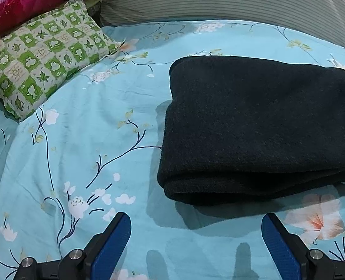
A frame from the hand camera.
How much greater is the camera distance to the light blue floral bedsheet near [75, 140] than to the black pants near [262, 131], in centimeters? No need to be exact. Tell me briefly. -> It's 10 cm farther away.
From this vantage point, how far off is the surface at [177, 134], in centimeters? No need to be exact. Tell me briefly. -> Roughly 14 cm.
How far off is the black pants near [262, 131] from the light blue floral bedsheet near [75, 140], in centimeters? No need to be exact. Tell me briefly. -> Looks like 22 cm.
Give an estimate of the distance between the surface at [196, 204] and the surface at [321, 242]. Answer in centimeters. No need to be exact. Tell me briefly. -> Roughly 12 cm.
